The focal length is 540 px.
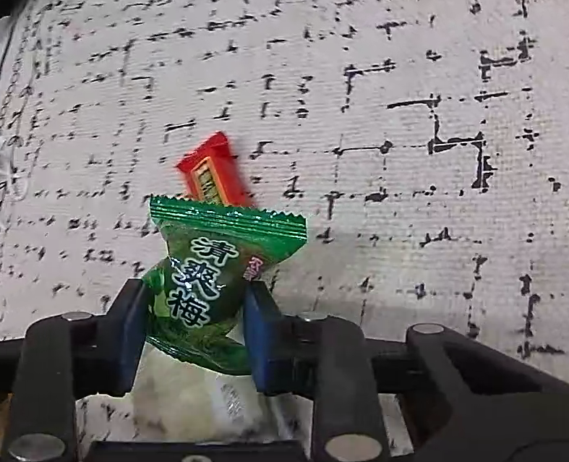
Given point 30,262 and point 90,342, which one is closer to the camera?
point 90,342

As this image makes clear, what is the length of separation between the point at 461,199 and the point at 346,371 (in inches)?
5.06

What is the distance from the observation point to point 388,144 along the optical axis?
0.216m

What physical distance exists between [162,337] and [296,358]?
0.190 ft

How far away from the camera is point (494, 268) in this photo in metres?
0.179

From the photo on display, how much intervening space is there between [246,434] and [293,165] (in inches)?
4.56

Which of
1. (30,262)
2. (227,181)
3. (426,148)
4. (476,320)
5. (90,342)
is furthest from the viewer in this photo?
(30,262)

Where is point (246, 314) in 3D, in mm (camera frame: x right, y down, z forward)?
(-9, 21, 133)

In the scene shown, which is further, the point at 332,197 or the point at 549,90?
the point at 332,197

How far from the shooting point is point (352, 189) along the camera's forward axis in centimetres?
22.0

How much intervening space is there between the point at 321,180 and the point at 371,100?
41mm

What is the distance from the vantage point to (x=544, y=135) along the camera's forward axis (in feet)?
0.593

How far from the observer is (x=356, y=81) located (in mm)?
233

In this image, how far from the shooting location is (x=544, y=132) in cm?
18.1

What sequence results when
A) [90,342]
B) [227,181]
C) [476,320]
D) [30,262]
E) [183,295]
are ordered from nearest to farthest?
1. [90,342]
2. [183,295]
3. [476,320]
4. [227,181]
5. [30,262]

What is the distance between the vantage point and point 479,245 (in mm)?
185

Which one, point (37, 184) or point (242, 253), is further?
point (37, 184)

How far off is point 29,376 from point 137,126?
9.74 inches

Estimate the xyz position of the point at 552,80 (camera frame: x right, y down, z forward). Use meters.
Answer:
(0.104, -0.053, 0.183)

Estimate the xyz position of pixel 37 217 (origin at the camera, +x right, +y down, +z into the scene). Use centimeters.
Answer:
(-15.9, -0.6, 32.4)

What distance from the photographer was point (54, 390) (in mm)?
69

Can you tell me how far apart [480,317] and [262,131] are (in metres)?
0.132

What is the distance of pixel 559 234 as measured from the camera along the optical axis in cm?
16.9
